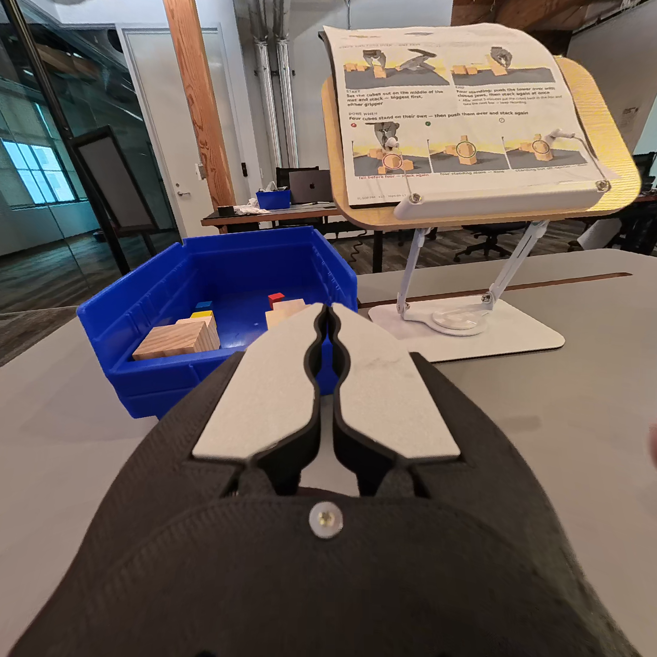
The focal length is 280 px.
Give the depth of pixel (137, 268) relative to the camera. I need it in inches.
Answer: 11.5
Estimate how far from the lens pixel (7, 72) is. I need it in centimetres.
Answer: 279.1
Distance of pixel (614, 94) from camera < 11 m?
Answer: yes
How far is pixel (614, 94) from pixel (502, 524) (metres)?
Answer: 8.123
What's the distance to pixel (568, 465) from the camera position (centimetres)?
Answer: 20.9
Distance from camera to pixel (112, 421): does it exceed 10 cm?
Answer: yes
